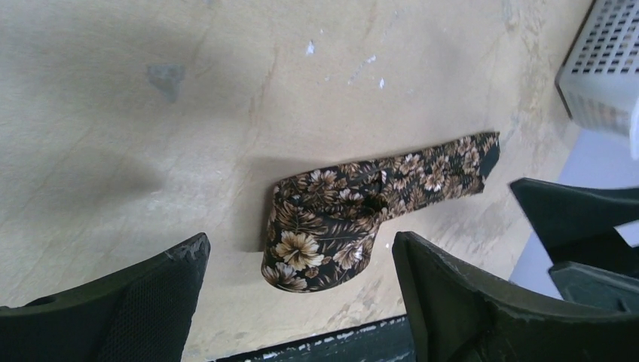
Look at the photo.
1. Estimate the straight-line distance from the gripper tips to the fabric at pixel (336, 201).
It's 3.7 in.
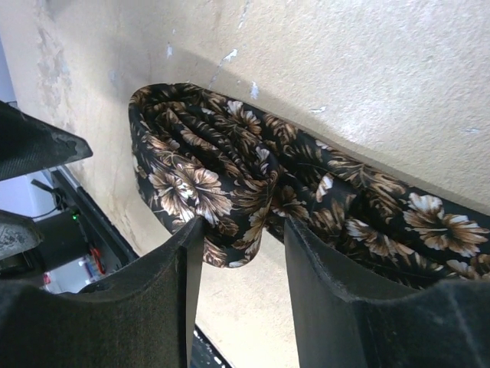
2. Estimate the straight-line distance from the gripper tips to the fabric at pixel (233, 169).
It's 1.0 in.
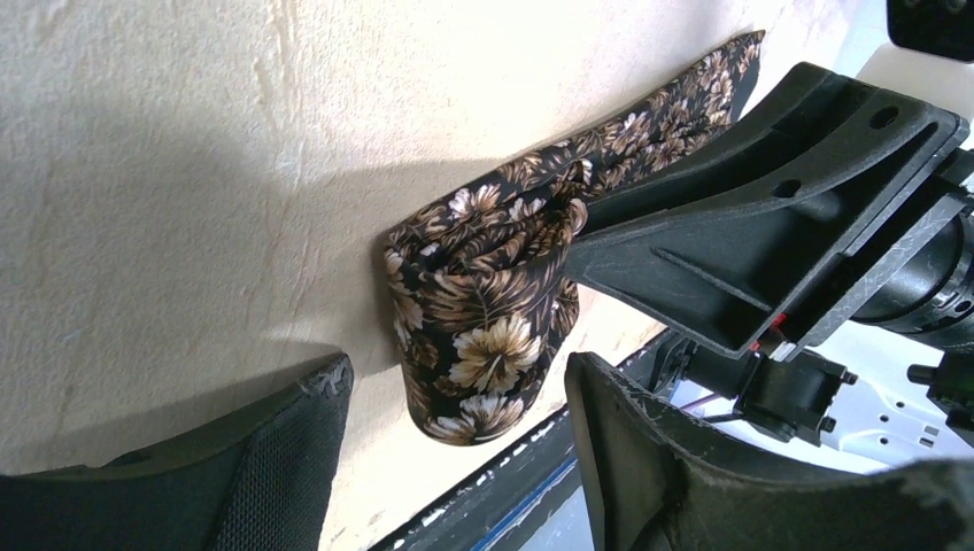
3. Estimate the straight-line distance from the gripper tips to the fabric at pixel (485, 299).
It's 1.3 in.
